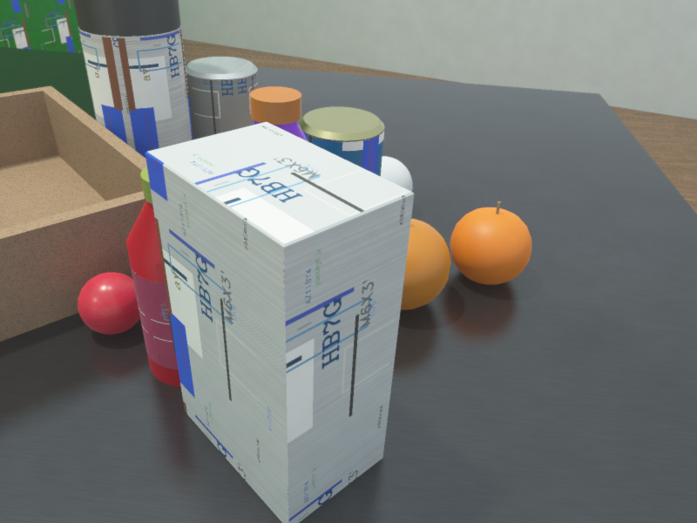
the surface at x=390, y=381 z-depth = 11.8 inches
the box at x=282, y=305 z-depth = 8.6 inches
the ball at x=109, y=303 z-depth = 15.2 inches
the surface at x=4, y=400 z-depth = 14.1 inches
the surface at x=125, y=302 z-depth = 15.4 inches
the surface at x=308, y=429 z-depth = 10.4 inches
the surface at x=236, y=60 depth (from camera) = 24.2 inches
